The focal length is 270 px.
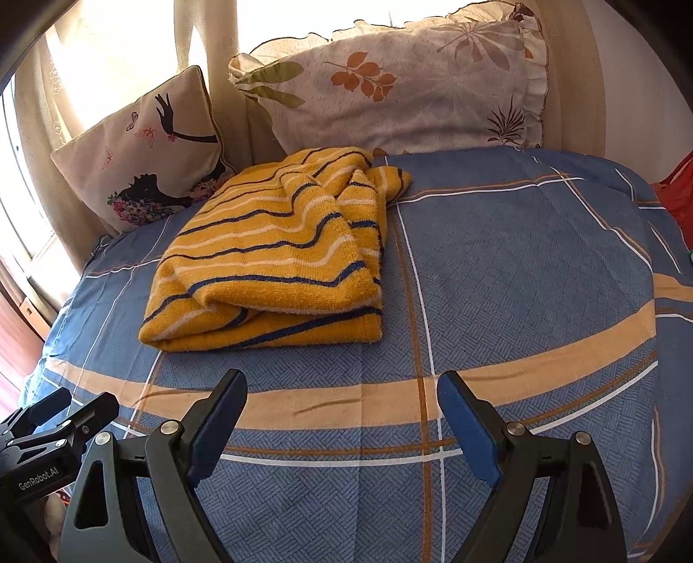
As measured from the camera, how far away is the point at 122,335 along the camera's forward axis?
233 millimetres

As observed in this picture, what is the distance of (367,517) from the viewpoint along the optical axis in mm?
94

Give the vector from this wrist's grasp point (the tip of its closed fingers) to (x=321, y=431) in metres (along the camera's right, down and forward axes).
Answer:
(-0.012, 0.036, 0.001)

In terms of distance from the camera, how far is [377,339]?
15.7 cm

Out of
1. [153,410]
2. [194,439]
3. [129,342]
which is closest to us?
[194,439]

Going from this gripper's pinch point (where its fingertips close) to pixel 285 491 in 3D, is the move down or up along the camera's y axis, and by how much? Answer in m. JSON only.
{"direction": "down", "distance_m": 0.064}

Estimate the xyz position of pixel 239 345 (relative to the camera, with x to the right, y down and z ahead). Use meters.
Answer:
(-0.072, 0.033, 0.174)

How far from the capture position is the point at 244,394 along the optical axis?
0.104m

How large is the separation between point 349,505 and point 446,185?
306 millimetres

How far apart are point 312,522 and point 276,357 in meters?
0.108

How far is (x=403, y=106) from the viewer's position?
294 millimetres

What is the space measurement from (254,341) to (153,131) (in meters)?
0.360

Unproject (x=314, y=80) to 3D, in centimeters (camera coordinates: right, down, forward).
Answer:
(-3.7, -29.6, 27.0)

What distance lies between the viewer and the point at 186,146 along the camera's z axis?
30.7 cm

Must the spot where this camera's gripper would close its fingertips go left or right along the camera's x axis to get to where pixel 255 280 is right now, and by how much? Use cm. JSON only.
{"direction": "left", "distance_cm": 5.3}

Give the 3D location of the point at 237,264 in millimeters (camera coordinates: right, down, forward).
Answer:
(-72, -23, 172)

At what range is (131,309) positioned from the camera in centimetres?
26.2

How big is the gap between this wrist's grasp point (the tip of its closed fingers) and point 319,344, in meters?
0.046

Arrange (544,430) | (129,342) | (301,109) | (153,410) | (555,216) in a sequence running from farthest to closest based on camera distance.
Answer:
(301,109) > (129,342) > (555,216) > (153,410) > (544,430)

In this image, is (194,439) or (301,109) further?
(301,109)

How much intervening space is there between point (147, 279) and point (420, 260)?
1.140 ft

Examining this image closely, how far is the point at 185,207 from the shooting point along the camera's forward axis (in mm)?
413

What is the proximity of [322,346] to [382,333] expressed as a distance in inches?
1.58

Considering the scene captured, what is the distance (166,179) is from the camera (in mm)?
341

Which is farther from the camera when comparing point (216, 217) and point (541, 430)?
point (216, 217)

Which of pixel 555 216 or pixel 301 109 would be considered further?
pixel 301 109

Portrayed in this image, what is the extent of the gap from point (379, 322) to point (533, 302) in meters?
0.111
